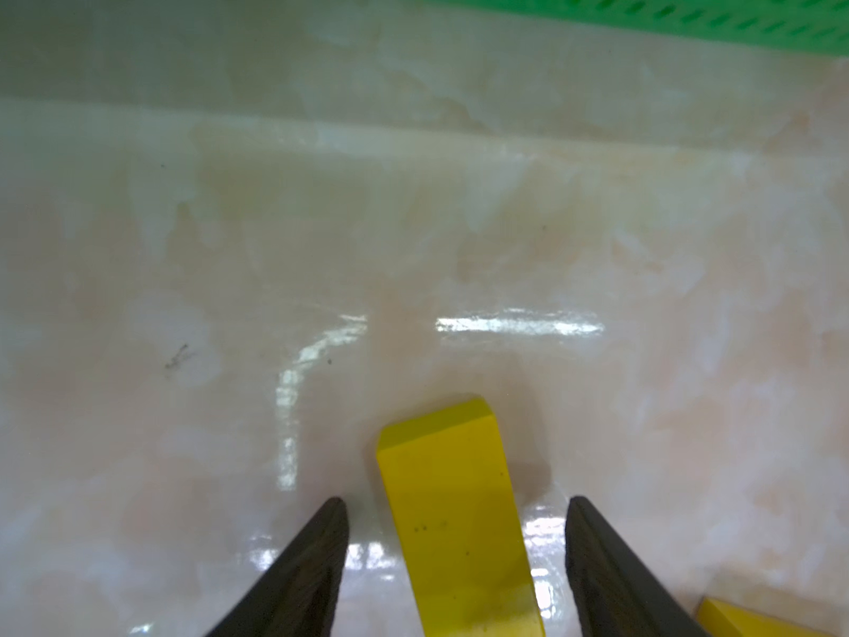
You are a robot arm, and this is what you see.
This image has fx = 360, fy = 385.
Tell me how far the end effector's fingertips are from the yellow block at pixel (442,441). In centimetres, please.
2.3 centimetres
